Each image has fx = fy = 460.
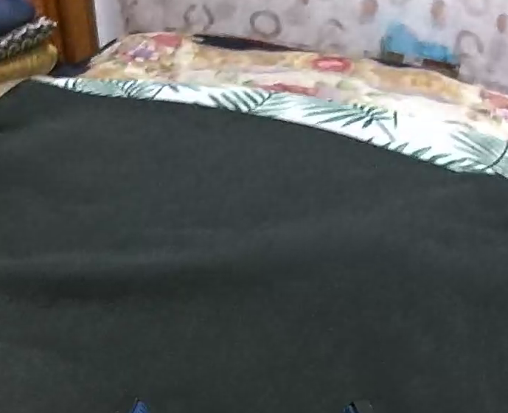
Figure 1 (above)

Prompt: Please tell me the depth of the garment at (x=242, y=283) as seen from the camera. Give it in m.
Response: ~0.184 m

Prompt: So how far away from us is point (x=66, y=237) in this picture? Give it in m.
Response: ~0.221 m

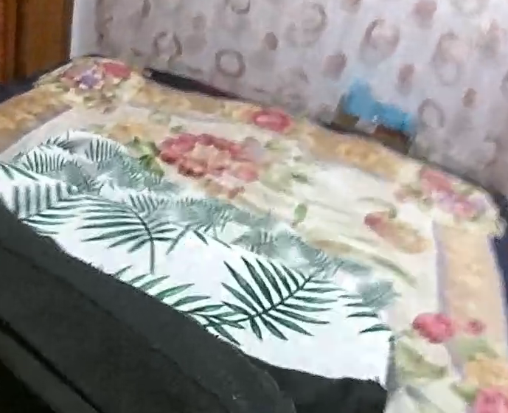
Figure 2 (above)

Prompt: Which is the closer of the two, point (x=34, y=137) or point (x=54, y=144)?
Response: point (x=54, y=144)

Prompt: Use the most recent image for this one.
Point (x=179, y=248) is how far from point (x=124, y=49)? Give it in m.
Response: ~2.127 m

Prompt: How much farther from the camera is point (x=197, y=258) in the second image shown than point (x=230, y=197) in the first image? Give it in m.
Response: 0.068 m

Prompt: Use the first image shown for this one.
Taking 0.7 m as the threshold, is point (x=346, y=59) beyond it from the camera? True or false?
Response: true

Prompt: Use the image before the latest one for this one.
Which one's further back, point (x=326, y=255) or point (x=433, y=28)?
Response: point (x=433, y=28)

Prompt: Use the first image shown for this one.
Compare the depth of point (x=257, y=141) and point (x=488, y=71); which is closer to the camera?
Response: point (x=257, y=141)

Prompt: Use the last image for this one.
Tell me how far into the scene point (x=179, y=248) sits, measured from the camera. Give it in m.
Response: ~0.321 m

